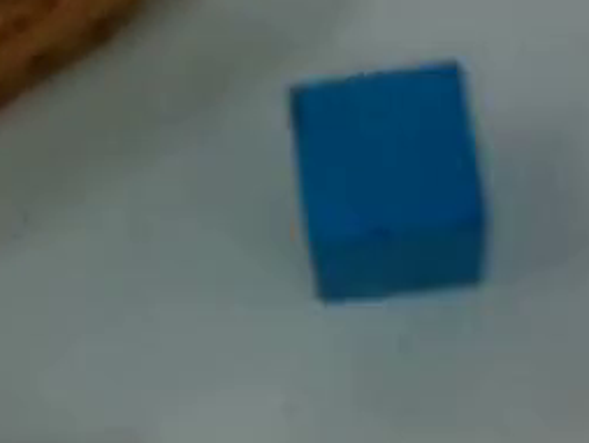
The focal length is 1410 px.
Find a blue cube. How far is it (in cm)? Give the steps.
Location: (383, 142)
Opposite edges: (374, 75), (406, 291)
Size in pixels = √((406 − 374)² + (291 − 75)²) = 218 px
True size ≈ 6.4 cm
Distance = focal length × true size / size in pixels = 1410 × 6.4 / 218 = 41.4 cm
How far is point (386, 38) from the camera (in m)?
0.456
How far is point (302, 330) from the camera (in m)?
0.430
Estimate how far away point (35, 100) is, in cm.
47.0
